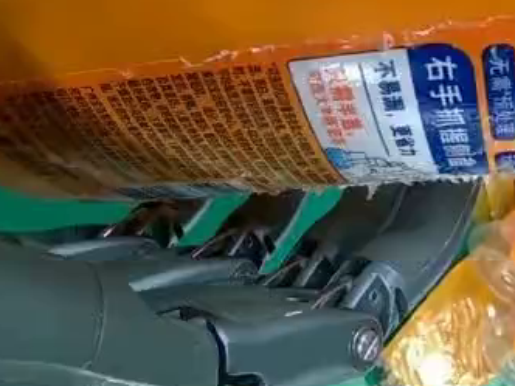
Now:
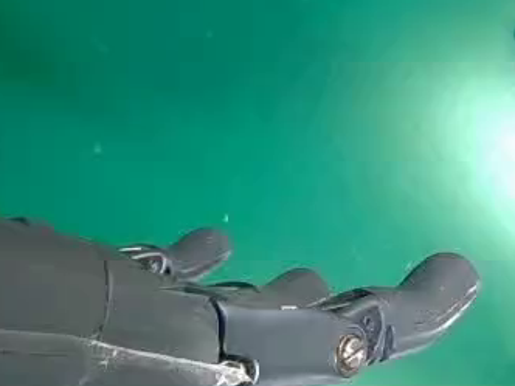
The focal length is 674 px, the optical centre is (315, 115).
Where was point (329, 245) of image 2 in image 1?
out of view
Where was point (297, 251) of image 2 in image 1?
out of view
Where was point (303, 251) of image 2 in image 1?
out of view
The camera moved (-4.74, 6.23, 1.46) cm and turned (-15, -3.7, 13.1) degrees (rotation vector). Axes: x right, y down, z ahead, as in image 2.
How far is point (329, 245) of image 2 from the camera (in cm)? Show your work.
In image 1: out of view, so can't triangulate
Depth ≈ 36.3 cm
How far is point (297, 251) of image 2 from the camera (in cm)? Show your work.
In image 1: out of view, so can't triangulate
Depth ≈ 34.7 cm
